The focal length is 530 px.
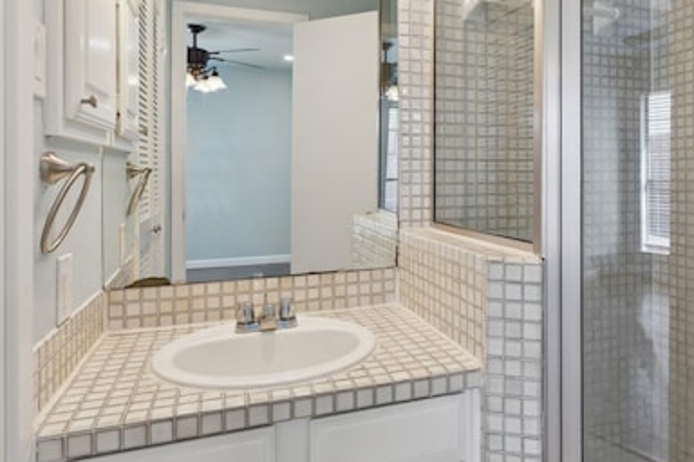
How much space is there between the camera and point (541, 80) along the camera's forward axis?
1126 mm

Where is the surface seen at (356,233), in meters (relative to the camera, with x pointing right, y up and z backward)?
(0.04, 0.00, -1.67)

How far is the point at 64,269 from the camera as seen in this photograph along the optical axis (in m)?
1.14

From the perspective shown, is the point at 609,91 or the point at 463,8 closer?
the point at 609,91

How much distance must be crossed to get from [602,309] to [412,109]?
0.81 meters

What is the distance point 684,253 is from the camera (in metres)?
1.38

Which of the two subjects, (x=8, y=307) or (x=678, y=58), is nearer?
(x=8, y=307)

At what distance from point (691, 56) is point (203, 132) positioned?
138 centimetres

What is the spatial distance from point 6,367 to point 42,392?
18 cm

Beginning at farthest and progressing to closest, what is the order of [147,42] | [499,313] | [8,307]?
[147,42]
[499,313]
[8,307]

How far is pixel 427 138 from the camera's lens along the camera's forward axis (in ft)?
5.43

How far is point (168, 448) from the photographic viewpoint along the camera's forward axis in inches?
41.3

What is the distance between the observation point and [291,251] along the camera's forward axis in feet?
5.36

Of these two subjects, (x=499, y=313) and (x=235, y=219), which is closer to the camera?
(x=499, y=313)

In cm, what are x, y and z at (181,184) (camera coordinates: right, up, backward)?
(-45, 14, -157)

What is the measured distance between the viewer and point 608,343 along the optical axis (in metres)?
1.27

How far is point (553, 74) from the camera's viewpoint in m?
1.11

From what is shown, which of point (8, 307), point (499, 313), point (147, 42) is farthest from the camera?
point (147, 42)

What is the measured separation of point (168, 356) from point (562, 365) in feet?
2.87

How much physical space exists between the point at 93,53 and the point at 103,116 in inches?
5.2

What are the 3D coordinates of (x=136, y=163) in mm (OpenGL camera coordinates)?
(-546, 189, -1518)

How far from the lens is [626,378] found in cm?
134

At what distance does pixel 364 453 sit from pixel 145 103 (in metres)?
1.05
